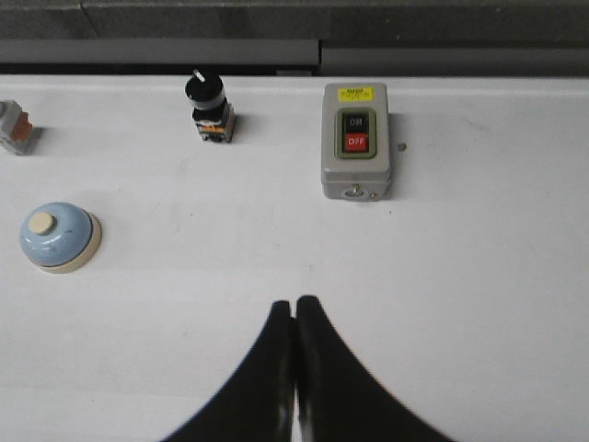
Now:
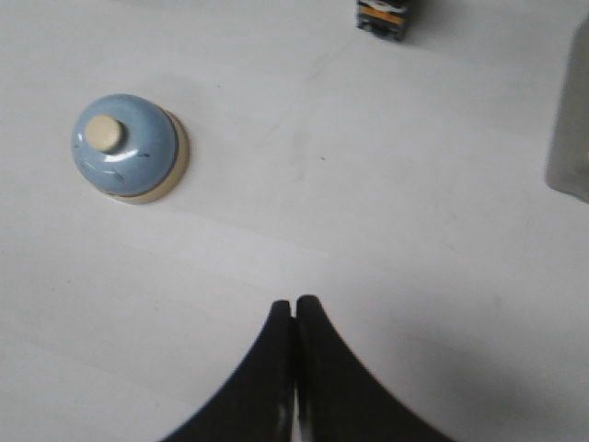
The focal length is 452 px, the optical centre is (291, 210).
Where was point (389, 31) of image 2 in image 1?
[221, 138]
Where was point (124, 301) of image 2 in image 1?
[63, 339]
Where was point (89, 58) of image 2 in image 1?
[30, 192]
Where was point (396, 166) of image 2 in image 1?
[238, 210]
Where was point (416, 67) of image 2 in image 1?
[241, 154]
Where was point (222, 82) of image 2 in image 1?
[121, 187]
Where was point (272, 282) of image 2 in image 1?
[168, 299]
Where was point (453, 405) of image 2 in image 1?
hidden
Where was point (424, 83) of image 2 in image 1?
[247, 161]
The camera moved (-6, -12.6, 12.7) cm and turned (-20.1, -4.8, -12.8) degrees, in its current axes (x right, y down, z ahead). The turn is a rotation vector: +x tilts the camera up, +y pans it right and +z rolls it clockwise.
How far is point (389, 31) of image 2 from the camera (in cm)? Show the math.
In image 1: (221, 138)
Lens distortion: small
With the camera's turn undone = (221, 138) rotated by (20.1, 4.8, 12.8) degrees = (292, -51)
Parallax in x = 292 − 389 = -97 px
Pixels from centre = 292 − 291 = 1 px
Depth = (focal length × move right − pixels from centre × move ahead) / parallax = (452 × (-6) − 1 × 12.7) / (-97) = (-2712 − 12.7) / (-97) = -2724.7 / (-97) = 28.1 cm
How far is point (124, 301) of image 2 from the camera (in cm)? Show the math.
In image 1: (63, 339)
Lens distortion: small
With the camera's turn undone = (63, 339) rotated by (20.1, 4.8, 12.8) degrees = (108, 130)
Parallax in y = 130 − 301 = -171 px
Pixels from centre = 130 − 210 = -80 px
Depth = (focal length × move down − pixels from centre × move ahead) / parallax = (452 × (-12.6) − (-80) × 12.7) / (-171) = (-5695.2 − (-1016)) / (-171) = -4679.2 / (-171) = 27.4 cm
